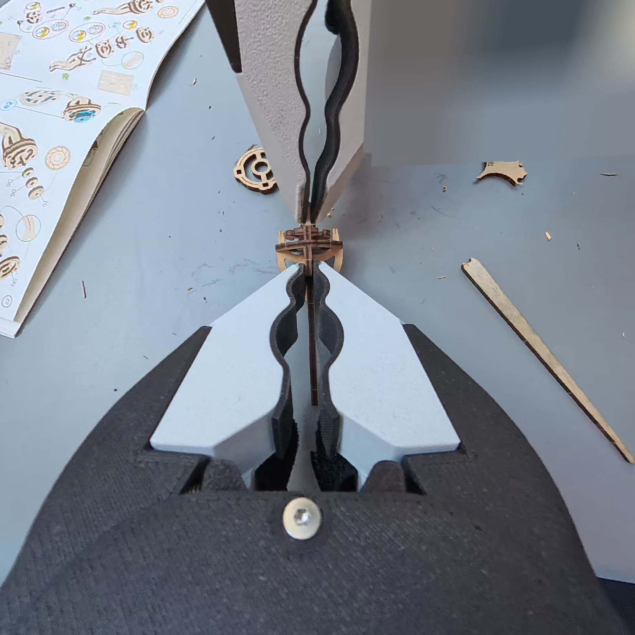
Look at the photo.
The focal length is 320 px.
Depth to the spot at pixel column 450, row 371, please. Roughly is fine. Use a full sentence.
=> Measured from the camera, the spot at pixel column 450, row 371 is 0.08 meters away.
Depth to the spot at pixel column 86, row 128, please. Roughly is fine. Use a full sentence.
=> Measured from the camera, the spot at pixel column 86, row 128 is 0.17 meters away.
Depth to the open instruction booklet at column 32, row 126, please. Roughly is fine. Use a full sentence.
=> Measured from the camera, the open instruction booklet at column 32, row 126 is 0.17 meters away.
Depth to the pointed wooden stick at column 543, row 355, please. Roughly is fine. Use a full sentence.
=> Measured from the camera, the pointed wooden stick at column 543, row 355 is 0.15 meters away.
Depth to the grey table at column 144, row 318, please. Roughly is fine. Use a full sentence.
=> Measured from the camera, the grey table at column 144, row 318 is 0.16 meters away.
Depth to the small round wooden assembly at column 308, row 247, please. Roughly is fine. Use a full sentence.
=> Measured from the camera, the small round wooden assembly at column 308, row 247 is 0.14 meters away.
